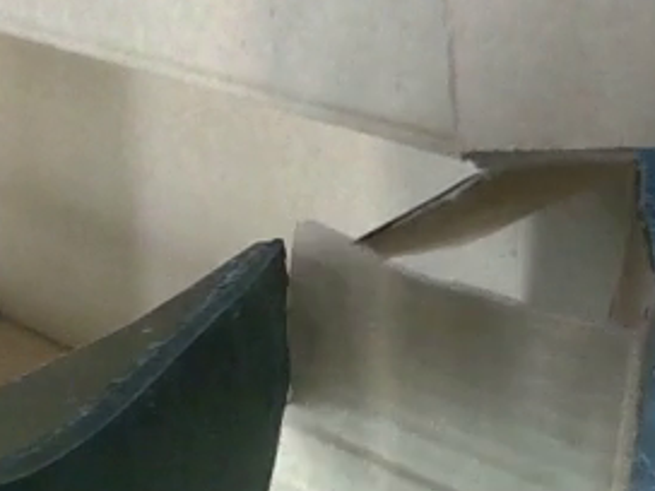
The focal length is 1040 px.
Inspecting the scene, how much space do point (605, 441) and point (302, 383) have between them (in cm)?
4.5

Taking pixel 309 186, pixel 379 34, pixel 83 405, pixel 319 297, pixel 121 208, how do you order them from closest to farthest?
pixel 83 405 < pixel 379 34 < pixel 319 297 < pixel 309 186 < pixel 121 208

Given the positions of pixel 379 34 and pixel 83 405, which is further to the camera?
pixel 379 34

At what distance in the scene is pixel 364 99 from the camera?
0.128 m

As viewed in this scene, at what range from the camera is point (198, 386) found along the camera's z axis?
0.372ft

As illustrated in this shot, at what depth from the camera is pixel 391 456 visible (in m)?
0.145

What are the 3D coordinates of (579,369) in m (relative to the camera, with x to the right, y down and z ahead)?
(0.031, 0.015, 0.125)

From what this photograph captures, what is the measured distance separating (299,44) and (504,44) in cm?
2.9

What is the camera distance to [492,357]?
5.19 inches

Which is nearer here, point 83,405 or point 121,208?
point 83,405

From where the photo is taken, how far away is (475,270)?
0.152 metres

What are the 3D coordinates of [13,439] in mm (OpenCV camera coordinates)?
(-23, 14, 87)

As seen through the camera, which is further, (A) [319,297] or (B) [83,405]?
(A) [319,297]

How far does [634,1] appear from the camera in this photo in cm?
10.4

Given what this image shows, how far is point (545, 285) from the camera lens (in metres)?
0.150

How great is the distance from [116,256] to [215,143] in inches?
1.77

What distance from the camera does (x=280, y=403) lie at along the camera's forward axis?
5.76 inches

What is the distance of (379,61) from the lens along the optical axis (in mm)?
124

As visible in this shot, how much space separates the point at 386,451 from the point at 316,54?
0.055m

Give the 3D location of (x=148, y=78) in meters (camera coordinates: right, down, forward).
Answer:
(-0.037, -0.036, 0.231)

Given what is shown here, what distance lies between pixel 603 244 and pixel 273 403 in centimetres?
5.2

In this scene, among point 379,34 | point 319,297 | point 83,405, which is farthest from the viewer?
point 319,297

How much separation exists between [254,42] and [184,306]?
0.117ft
